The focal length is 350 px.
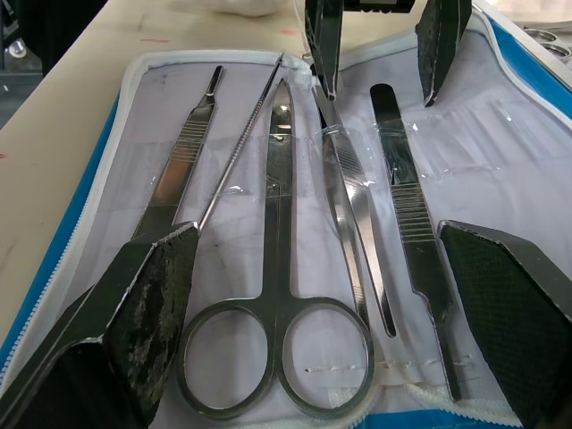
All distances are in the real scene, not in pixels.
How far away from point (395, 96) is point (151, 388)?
0.421 feet

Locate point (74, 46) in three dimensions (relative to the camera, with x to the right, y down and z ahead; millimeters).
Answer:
(-116, -92, 190)

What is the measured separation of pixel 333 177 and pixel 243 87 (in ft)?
0.21

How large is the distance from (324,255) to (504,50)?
136mm

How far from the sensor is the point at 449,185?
112 millimetres

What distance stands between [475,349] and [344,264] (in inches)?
1.42

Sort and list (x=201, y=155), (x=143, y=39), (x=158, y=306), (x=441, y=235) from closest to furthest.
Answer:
(x=158, y=306), (x=441, y=235), (x=201, y=155), (x=143, y=39)

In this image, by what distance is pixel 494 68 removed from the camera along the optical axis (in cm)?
13.7

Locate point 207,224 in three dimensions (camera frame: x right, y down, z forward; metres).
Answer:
(-0.023, 0.004, 0.105)

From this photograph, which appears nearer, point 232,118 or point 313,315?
point 313,315

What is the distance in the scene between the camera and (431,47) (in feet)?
0.45

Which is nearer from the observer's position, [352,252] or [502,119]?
[352,252]

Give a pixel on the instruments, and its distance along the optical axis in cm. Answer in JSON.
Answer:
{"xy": [280, 223], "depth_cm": 10.4}

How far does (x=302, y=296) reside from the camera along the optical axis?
0.297ft

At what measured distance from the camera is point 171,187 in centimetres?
11.3

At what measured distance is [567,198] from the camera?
100 mm

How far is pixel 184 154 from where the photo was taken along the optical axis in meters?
0.12

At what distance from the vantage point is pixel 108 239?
98 mm
